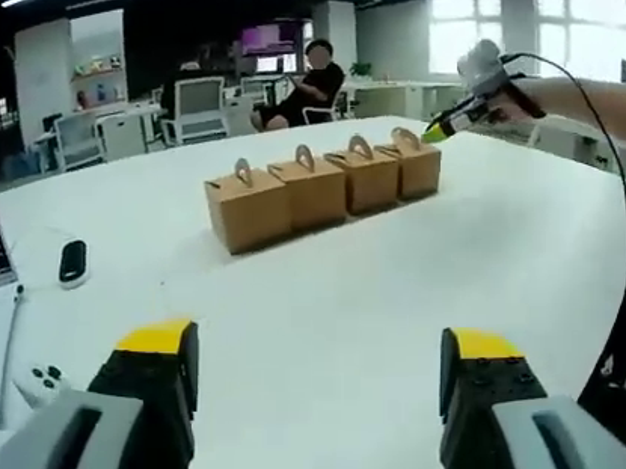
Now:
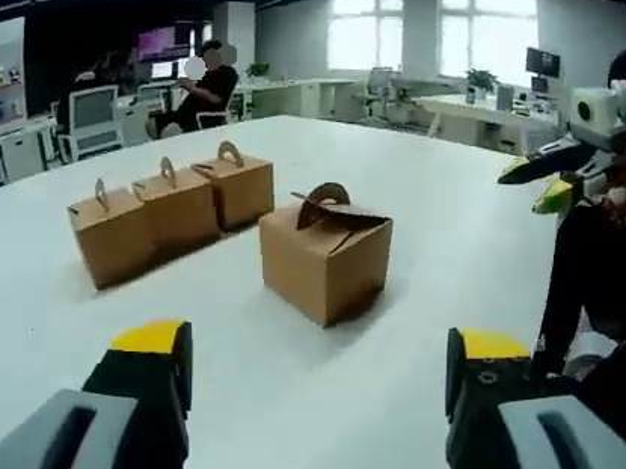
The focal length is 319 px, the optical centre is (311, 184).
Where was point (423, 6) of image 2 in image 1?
[520, 12]
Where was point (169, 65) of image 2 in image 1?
[274, 60]
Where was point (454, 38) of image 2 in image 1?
[552, 47]
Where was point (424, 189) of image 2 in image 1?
[526, 194]
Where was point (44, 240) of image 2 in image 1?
[168, 211]
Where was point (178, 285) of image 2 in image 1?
[311, 258]
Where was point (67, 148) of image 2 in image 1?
[171, 132]
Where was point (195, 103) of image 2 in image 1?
[301, 98]
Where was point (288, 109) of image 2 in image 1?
[393, 109]
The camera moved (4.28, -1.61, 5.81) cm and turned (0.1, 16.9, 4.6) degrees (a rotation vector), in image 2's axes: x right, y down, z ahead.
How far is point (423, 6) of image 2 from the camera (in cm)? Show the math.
In image 1: (520, 12)
Lens distortion: too large to triangulate
Depth: about 422.0 cm
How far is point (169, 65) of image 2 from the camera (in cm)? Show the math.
In image 1: (274, 60)
Lens distortion: too large to triangulate
Depth: about 299.4 cm
